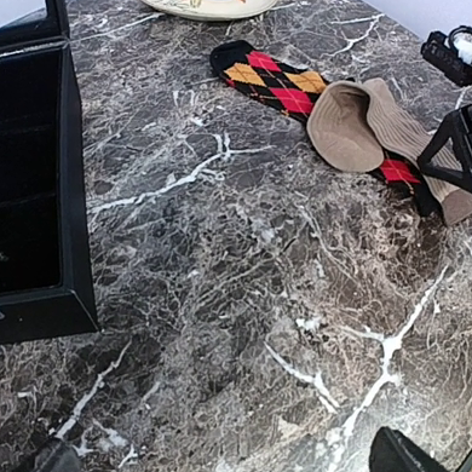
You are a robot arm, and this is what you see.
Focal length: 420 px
Which edge should a side-to-side scan start from, right or left, if the tan ribbed sock at [399, 134] is meant to come ahead of the argyle sock at [287, 87]?
A. right
B. left
-> A.
If the bare marble at [287, 316] and the tan ribbed sock at [399, 134] traded places in a tray, with the tan ribbed sock at [399, 134] moving to where the bare marble at [287, 316] is, which way in the image would the tan ribbed sock at [399, 134] move, left or right?
A. right
B. left
-> B.
In a y-up frame laid over the photo, is the y component of the offset vector from the argyle sock at [287, 87] toward the bare marble at [287, 316] negative or positive?
A. positive
B. negative
-> B.
